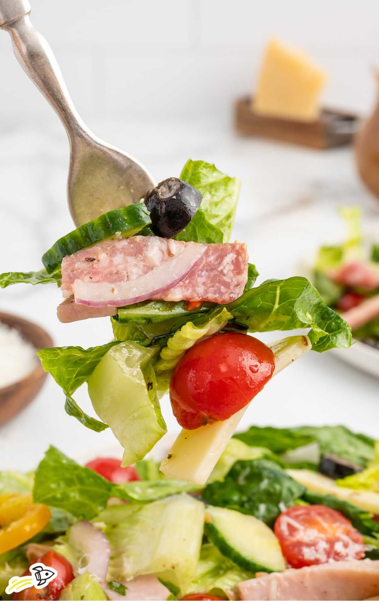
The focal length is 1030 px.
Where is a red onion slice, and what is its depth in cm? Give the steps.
Location: (142, 283)
Edge pixels: (78, 303), (204, 249)
Span in the image = √((204 - 78)² + (303 - 249)²) = 137 px
Physical span ≈ 3.9 cm
Depth = focal length · physical span / span in the image = 1030 · 3.9 / 137 = 29.3 cm
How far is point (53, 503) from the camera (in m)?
0.382
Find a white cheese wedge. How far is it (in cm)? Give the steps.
Location: (219, 433)
Edge pixels: (173, 476), (305, 336)
Span in the image = √((305 - 173)² + (476 - 336)²) = 192 px
Physical span ≈ 5.7 cm
Depth = focal length · physical span / span in the image = 1030 · 5.7 / 192 = 30.6 cm
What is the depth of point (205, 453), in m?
0.298
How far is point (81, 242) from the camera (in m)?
0.296
